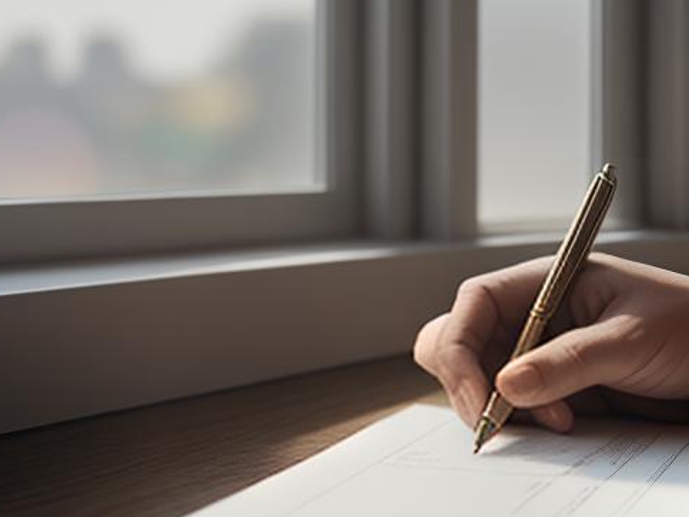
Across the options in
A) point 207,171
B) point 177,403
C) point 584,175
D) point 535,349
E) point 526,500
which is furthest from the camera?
point 584,175

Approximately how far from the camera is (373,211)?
1133 millimetres

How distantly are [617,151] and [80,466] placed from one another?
83 cm

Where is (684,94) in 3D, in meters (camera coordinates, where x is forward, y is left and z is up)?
(1.33, -0.38, 0.18)

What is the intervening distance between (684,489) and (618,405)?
0.16 metres

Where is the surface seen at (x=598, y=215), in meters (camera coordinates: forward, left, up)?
(0.67, -0.14, 0.02)

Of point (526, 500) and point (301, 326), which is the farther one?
point (301, 326)

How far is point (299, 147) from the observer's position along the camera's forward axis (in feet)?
3.66

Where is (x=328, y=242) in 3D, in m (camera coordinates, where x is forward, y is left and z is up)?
(1.11, 0.01, 0.02)

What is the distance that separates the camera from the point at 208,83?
1.04m

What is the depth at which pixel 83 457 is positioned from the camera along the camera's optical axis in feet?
2.26

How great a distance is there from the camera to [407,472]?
1.95 ft

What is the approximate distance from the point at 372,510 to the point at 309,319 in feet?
1.32

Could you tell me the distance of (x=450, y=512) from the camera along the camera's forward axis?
1.72 ft

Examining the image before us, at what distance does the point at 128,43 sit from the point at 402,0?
0.27 meters

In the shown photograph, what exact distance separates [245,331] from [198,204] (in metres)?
0.18

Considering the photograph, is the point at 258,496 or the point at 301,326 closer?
the point at 258,496

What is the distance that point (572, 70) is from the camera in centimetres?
131

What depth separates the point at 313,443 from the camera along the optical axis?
702 millimetres

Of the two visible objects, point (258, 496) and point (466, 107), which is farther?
point (466, 107)

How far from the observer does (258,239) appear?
1.06m

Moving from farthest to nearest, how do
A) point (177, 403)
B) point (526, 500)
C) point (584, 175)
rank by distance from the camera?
point (584, 175) > point (177, 403) > point (526, 500)

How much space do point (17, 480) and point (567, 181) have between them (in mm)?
809
